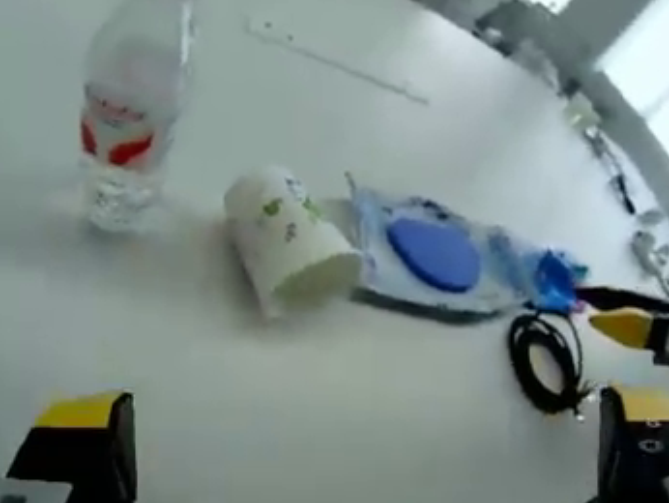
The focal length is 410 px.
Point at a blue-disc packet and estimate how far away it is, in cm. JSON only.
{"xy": [432, 260], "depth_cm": 35.6}
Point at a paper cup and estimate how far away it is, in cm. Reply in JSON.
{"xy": [287, 240], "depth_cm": 22.3}
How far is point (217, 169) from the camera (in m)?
0.307
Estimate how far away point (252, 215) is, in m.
0.236
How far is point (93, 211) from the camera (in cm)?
21.6
